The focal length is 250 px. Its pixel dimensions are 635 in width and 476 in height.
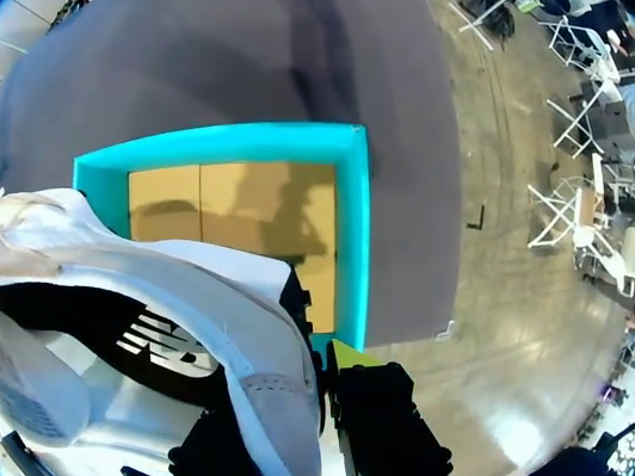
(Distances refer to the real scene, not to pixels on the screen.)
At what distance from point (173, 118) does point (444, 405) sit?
2.176 meters

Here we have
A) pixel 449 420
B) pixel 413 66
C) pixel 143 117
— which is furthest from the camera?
pixel 449 420

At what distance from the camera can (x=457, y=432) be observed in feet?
4.947

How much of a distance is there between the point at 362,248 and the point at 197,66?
41.4cm

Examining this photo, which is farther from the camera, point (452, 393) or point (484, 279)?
point (452, 393)

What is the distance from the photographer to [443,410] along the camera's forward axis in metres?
1.427

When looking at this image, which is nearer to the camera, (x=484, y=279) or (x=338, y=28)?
(x=338, y=28)

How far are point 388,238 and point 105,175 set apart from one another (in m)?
0.466

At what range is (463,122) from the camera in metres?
1.171

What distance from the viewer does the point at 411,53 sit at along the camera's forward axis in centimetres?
36.6

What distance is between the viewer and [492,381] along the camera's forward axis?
1463 mm

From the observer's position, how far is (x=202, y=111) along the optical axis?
0.347 meters

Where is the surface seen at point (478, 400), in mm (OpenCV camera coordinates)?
(1366, 1348, 1471)

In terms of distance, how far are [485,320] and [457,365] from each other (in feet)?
1.184

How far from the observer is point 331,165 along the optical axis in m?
0.373

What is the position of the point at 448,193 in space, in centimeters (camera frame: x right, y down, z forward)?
(23.4, -8.0, 40.4)

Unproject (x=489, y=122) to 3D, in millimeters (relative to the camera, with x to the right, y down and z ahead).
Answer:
(1083, -731, 1187)

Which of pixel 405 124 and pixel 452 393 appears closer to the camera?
pixel 405 124

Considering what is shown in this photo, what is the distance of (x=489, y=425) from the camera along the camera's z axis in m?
1.582

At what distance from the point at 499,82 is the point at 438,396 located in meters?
2.269

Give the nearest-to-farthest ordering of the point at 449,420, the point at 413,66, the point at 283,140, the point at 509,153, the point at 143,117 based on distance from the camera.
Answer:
the point at 283,140, the point at 143,117, the point at 413,66, the point at 509,153, the point at 449,420

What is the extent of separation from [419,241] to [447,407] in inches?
72.28

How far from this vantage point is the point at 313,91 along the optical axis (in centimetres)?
36.1
